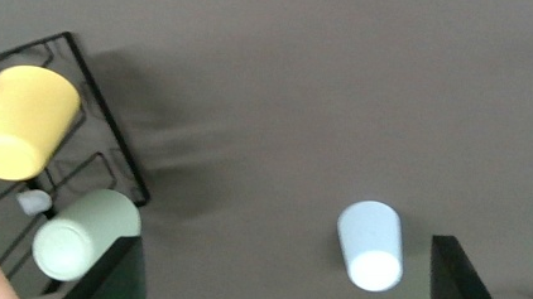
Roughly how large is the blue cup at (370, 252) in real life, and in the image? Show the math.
True size ≈ 10.6 cm
Opposite edges: (367, 200), (373, 291)
Size in the image = √((373 - 367)² + (291 - 200)²) = 91 px
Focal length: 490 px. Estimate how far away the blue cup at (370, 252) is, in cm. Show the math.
Distance from the camera = focal length · true size / size in the image = 490 · 10.6 / 91 = 57.1 cm
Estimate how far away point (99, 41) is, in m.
0.531
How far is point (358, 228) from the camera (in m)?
0.577
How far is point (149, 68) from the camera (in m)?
0.544
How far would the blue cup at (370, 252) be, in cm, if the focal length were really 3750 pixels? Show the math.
Distance from the camera = focal length · true size / size in the image = 3750 · 10.6 / 91 = 436.8 cm
